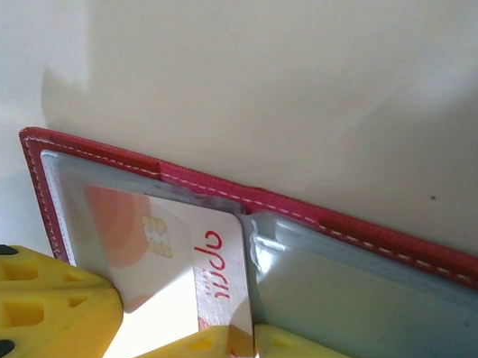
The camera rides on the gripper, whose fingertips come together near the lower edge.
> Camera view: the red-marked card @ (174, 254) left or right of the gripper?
left
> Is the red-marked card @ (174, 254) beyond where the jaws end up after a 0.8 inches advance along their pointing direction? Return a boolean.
False
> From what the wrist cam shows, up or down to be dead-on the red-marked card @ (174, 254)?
up
